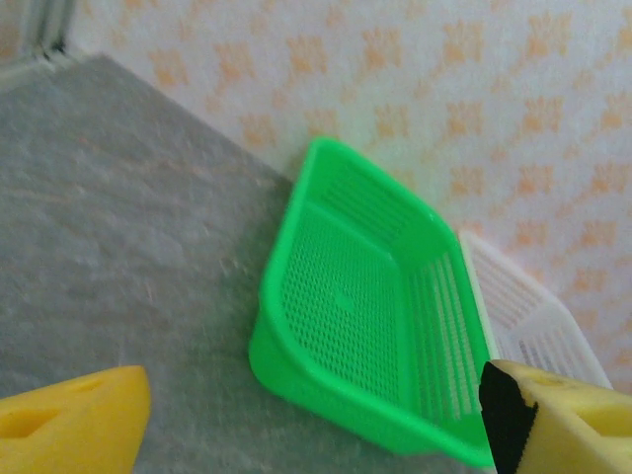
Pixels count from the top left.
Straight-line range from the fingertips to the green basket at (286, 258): 8.8 inches.
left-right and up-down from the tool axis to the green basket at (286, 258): 1.0 inches to the left, 3.2 inches down.
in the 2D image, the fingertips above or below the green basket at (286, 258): Below.
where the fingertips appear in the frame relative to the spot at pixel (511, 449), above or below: Above.
